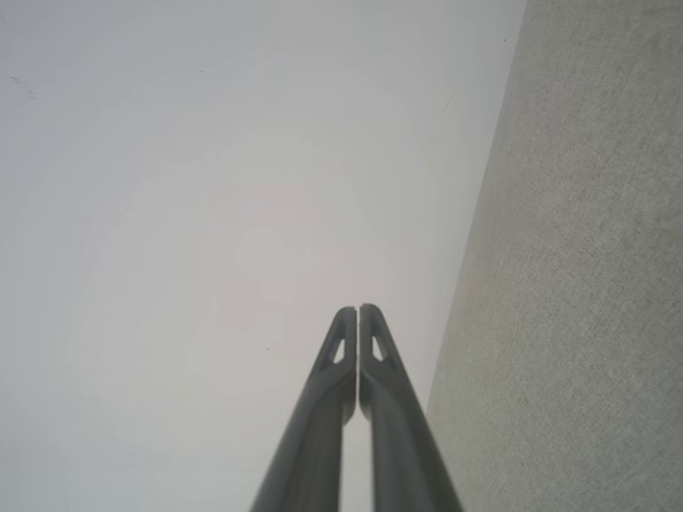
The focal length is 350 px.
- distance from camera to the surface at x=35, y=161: 50.5 cm.
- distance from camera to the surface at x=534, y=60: 27.0 cm.
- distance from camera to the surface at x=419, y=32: 46.9 cm.
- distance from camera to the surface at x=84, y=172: 51.6 cm.
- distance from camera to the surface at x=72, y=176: 51.8 cm.
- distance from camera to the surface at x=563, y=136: 22.1 cm.
